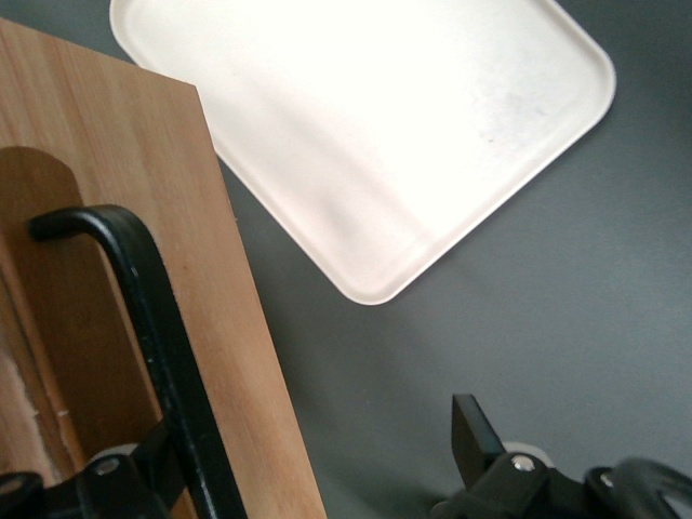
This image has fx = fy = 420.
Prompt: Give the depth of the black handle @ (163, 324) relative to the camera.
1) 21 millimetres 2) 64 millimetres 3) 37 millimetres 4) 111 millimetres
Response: 4) 111 millimetres

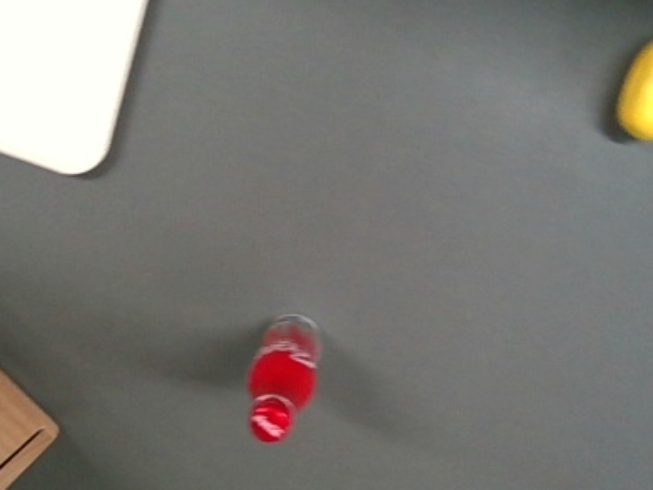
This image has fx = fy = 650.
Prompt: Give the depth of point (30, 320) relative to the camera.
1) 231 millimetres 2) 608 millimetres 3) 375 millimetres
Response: 2) 608 millimetres

